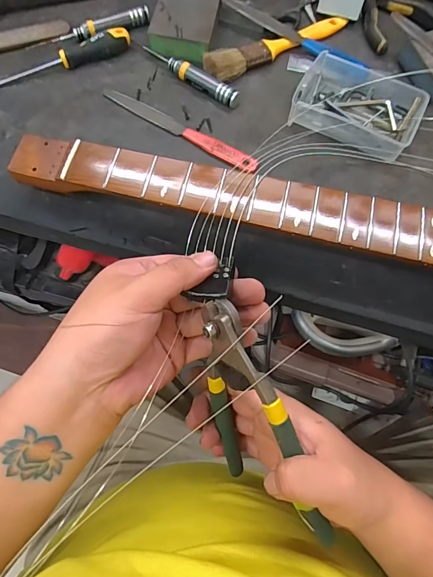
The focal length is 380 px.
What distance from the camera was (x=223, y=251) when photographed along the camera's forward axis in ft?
0.960

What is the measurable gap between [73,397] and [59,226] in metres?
0.192

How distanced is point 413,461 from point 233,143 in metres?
0.467

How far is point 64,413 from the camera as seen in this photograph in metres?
0.231

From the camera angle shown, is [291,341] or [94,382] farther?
[291,341]

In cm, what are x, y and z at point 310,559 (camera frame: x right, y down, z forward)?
(7.1, 20.4, 28.4)

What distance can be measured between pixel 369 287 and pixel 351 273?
20 millimetres

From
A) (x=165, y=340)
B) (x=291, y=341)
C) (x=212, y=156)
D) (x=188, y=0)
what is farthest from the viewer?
(x=291, y=341)

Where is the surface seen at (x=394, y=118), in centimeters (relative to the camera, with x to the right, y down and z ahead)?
(18.9, -18.0, 40.0)

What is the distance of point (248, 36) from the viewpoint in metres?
0.450

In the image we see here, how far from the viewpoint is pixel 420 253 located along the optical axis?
30.4 cm

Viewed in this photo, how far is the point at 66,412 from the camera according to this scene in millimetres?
232

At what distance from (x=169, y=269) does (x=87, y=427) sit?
114mm

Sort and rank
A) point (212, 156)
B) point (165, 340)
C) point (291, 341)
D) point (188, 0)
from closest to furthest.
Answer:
point (165, 340) < point (212, 156) < point (188, 0) < point (291, 341)

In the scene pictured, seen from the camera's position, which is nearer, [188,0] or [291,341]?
[188,0]

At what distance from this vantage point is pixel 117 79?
16.44 inches

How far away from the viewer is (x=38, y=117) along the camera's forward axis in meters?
0.394

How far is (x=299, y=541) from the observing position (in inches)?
11.72

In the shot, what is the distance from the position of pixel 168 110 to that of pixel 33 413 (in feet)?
1.065

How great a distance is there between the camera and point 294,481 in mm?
236

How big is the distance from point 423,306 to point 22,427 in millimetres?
331

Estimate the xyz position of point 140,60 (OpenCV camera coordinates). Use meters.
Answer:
(-0.086, -0.258, 0.427)

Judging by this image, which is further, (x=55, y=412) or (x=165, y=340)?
(x=165, y=340)
